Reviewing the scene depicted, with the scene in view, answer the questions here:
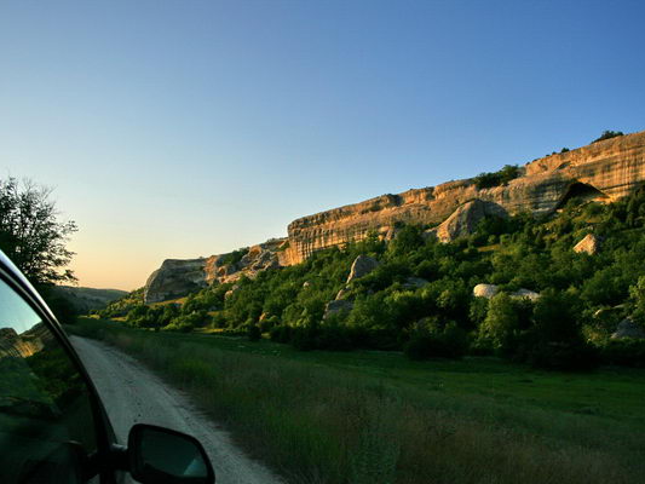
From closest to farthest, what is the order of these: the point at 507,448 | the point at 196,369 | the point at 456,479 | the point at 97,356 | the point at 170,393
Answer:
1. the point at 456,479
2. the point at 507,448
3. the point at 170,393
4. the point at 196,369
5. the point at 97,356

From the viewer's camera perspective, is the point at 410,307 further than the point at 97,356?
Yes

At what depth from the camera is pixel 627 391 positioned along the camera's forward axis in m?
27.9

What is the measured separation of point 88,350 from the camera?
27.7 meters

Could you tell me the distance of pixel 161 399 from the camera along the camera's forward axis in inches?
444

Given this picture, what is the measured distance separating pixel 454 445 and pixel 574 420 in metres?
12.9

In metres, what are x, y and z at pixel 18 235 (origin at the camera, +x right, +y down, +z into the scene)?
(-21.48, -0.46, 34.75)

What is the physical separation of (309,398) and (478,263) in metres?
69.2

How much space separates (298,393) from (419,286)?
68007mm

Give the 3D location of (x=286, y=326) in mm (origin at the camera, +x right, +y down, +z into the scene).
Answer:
(-5263, 12282, 70645)

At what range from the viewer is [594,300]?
163ft

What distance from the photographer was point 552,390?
28.6 metres

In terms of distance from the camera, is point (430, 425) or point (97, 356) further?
point (97, 356)

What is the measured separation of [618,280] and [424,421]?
51.3 meters

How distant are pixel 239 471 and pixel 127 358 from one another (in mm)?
18613

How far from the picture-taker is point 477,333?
5319 centimetres

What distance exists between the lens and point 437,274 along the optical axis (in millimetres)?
79002

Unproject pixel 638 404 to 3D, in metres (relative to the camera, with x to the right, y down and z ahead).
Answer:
(15.76, 8.12, 23.73)

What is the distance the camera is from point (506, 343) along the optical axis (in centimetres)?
4590

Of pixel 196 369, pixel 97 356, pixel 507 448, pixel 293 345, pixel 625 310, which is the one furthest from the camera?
pixel 293 345

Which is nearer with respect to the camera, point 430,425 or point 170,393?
point 430,425

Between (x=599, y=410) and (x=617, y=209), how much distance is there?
60.6 m

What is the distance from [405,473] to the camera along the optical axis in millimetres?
5715
